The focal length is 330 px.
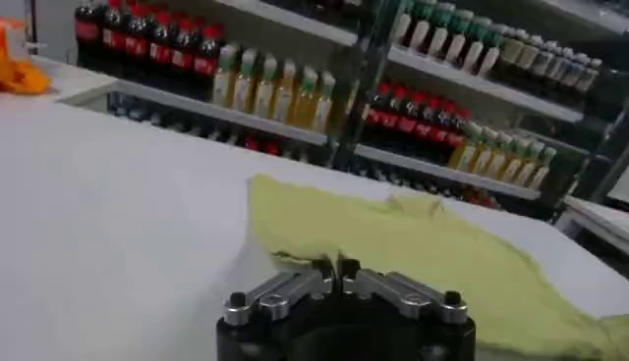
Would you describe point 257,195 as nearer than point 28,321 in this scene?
No

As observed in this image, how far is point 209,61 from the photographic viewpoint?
1068 mm

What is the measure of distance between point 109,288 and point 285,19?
0.978 meters

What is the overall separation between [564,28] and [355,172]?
3.433 ft

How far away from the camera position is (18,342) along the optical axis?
0.224 metres

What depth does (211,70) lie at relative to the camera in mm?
1078

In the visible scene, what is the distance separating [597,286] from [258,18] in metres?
1.314

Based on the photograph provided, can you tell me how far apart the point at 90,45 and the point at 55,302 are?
1040mm

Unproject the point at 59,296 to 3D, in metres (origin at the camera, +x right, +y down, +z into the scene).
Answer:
(-0.208, 0.091, 0.261)

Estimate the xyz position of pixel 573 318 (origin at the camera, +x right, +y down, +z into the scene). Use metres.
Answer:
(0.375, 0.195, 0.467)

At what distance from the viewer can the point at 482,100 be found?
1550 millimetres

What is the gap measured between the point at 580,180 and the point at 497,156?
1.084 ft

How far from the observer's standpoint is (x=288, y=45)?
4.374 ft

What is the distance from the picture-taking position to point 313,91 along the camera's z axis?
1162 mm

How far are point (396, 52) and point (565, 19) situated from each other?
0.717m

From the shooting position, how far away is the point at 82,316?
25.3cm

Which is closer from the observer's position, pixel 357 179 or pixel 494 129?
pixel 357 179

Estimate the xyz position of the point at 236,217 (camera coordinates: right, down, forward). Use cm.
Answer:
(-10.8, 4.5, 44.1)

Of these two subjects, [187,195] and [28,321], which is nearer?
[28,321]

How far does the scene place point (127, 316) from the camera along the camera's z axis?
10.44 inches

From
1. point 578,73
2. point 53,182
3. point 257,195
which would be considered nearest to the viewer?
point 53,182

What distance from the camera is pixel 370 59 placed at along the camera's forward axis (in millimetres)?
1018

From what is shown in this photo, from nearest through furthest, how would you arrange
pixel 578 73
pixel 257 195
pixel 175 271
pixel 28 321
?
pixel 28 321, pixel 175 271, pixel 257 195, pixel 578 73
